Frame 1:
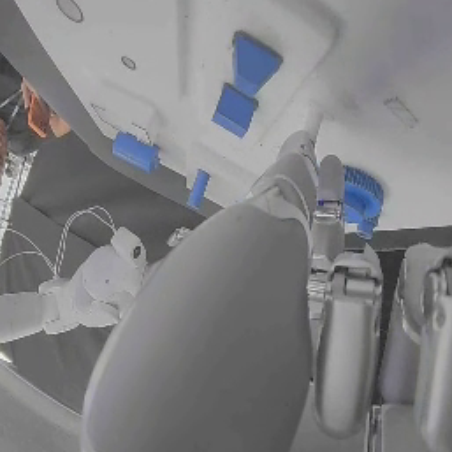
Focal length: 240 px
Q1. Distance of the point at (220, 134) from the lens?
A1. About 209 mm.

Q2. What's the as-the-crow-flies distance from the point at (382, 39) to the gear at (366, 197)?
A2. About 108 mm.

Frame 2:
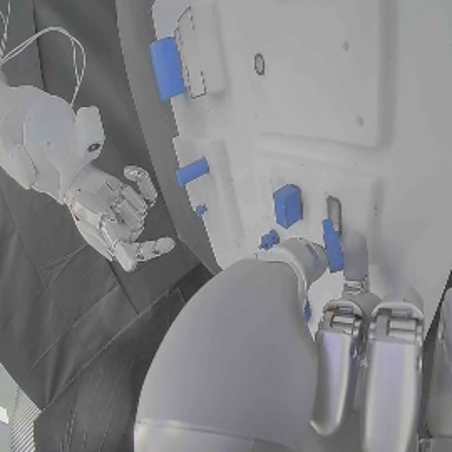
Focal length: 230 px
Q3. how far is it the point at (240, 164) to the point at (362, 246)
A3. About 150 mm.

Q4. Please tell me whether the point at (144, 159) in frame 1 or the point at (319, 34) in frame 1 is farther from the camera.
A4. The point at (144, 159) in frame 1.

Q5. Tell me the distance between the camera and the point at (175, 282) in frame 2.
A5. About 1345 mm.

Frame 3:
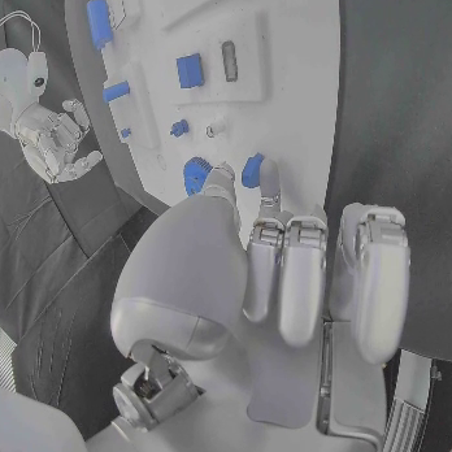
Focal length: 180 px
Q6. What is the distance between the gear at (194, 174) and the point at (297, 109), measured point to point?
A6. About 130 mm.

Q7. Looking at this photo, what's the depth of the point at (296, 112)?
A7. About 108 mm.

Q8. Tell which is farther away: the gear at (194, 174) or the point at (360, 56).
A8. The gear at (194, 174).

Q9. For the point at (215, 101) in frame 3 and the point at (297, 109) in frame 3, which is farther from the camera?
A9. The point at (215, 101) in frame 3.

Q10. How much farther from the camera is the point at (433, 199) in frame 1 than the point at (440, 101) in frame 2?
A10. 70 mm.

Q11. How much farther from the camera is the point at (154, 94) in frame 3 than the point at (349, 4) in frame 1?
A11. 123 mm.

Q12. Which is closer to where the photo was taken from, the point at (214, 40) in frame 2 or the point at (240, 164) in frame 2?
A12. The point at (214, 40) in frame 2.

